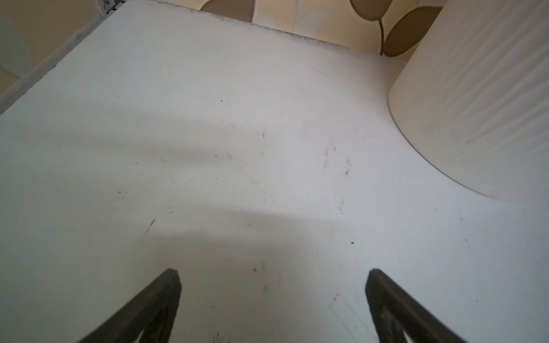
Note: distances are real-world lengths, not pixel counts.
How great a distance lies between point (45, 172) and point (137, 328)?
15.5cm

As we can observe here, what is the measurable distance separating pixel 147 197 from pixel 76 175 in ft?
0.184

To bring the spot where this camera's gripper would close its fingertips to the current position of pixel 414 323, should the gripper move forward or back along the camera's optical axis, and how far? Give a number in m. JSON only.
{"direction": "back", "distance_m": 0.031}

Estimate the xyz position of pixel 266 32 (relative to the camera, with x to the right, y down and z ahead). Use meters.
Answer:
(-0.013, -0.218, 0.322)

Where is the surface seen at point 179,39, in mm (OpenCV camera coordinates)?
(-131, -172, 267)

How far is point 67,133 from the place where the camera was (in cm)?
16.4

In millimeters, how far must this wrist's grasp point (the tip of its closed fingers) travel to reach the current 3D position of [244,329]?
52

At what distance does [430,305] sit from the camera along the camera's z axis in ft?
0.484

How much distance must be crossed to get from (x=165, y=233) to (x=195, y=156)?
2.60 inches

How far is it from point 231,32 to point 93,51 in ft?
0.589

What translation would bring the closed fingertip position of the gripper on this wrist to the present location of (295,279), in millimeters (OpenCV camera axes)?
(16, 24, 44)

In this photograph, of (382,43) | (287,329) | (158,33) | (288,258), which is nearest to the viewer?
(287,329)

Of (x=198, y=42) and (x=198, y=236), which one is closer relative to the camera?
(x=198, y=236)

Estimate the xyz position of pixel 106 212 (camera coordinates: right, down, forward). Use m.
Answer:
(-0.120, 0.028, 0.138)

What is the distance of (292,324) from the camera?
0.125 meters

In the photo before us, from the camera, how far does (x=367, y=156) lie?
0.218 m

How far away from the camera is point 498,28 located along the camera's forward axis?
0.157 meters

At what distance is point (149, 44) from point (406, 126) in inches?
13.61

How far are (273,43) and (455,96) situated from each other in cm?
24.9

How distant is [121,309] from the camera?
68 mm

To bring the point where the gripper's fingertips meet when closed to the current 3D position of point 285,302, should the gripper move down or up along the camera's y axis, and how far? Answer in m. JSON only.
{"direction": "down", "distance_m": 0.034}

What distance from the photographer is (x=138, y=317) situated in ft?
0.220

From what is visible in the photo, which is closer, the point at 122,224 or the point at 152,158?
the point at 122,224

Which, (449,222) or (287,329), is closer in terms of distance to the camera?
(287,329)

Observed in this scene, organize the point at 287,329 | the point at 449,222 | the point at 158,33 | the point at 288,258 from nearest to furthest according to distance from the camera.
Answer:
the point at 287,329, the point at 288,258, the point at 449,222, the point at 158,33

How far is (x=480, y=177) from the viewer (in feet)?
0.681

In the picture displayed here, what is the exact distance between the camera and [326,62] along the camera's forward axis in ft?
1.015
